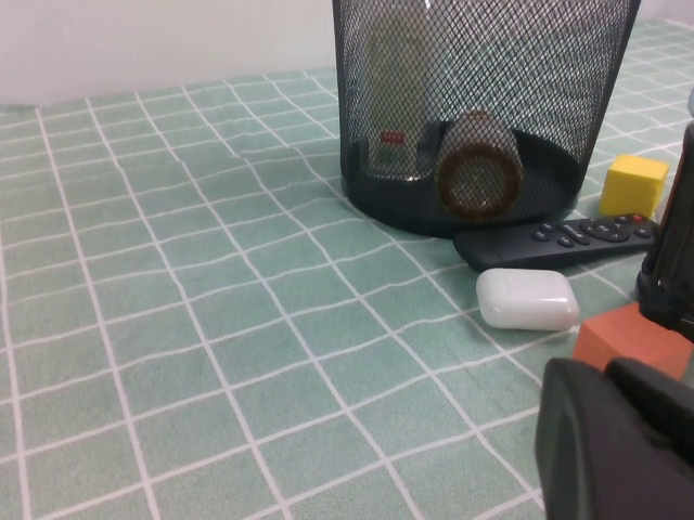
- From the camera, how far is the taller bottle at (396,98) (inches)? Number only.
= 16
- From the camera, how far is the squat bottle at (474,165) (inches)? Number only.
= 16
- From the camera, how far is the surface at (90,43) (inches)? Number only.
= 26
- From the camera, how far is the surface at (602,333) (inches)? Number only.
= 12
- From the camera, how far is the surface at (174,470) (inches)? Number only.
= 11
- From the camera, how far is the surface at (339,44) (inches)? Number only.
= 17
